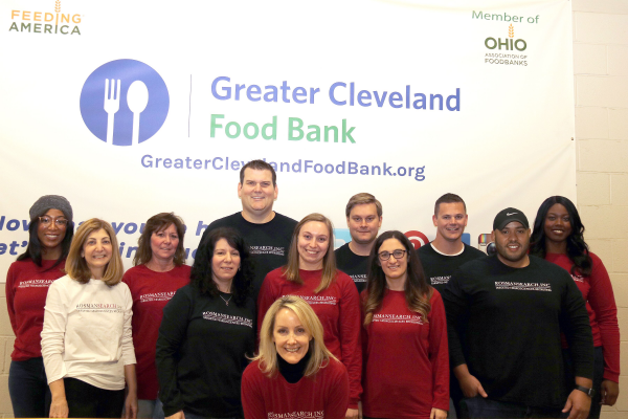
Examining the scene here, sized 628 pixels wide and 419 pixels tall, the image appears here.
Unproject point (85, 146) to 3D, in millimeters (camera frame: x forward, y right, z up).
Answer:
(3451, -1533, 425)

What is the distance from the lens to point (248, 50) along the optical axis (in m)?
3.62

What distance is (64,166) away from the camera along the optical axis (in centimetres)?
342

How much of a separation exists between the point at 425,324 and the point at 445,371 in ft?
0.80

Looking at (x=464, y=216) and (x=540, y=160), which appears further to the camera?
(x=540, y=160)

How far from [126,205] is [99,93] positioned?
79 centimetres

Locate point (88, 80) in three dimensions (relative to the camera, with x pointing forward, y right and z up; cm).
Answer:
(350, -153, 88)

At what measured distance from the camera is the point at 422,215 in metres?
3.64

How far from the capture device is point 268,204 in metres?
2.92

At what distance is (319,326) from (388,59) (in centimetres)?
224

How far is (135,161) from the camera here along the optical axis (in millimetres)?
3479

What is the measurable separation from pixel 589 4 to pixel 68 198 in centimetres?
408

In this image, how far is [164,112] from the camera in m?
3.53

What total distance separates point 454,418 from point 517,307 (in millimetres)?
810

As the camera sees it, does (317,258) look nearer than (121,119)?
Yes

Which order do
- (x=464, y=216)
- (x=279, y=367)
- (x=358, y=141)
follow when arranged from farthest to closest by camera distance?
(x=358, y=141) → (x=464, y=216) → (x=279, y=367)

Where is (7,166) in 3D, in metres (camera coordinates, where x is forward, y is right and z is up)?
(3.39, -2.02, 0.29)

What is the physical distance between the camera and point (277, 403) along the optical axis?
7.06 feet

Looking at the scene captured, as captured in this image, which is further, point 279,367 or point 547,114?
point 547,114

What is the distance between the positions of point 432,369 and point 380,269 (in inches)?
21.3

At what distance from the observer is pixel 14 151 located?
3.41 metres

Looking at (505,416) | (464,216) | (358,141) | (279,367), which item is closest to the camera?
(279,367)

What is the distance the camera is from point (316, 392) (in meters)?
2.16
